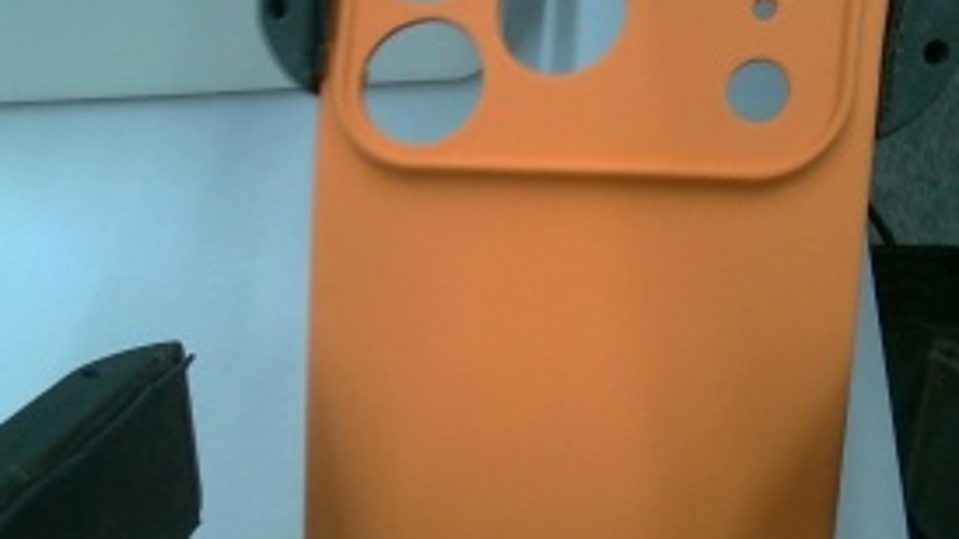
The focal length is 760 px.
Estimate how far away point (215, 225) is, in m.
0.276
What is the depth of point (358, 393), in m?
0.101
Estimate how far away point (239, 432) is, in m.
0.233
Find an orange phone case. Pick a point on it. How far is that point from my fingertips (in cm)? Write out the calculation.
Where the fingertips would meet: at (538, 376), depth ≈ 11.4 cm
Orange phone case: at (589, 264), depth ≈ 9.2 cm
Ahead = object depth - fingertip depth = 9.2 - 11.4 = -2.2 cm
Right of the fingertips ≈ 0.5 cm
Down from the fingertips ≈ -1.5 cm
Distance = √(ahead² + right² + down²) = √((-2.2)² + 0.5² + (-1.5)²) = 2.7 cm
